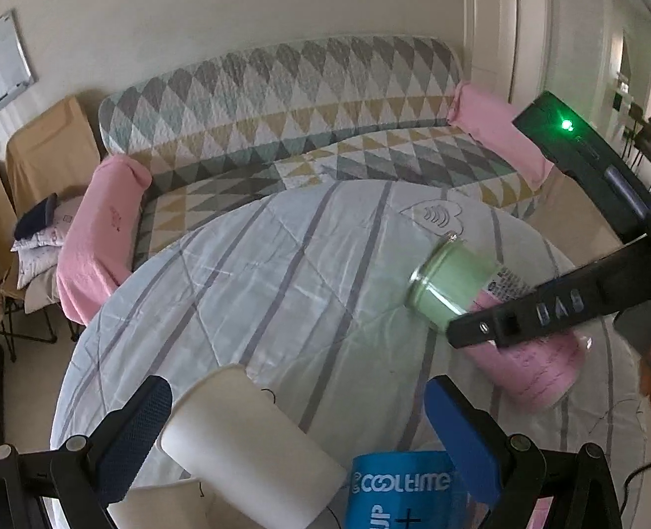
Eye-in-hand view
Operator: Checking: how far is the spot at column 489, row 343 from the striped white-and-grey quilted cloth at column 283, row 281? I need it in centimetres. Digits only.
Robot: 16.8
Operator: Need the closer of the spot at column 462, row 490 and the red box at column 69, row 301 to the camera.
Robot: Not visible.
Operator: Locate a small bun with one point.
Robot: Small bun not found.
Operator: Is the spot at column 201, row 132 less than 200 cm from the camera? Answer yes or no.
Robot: Yes.
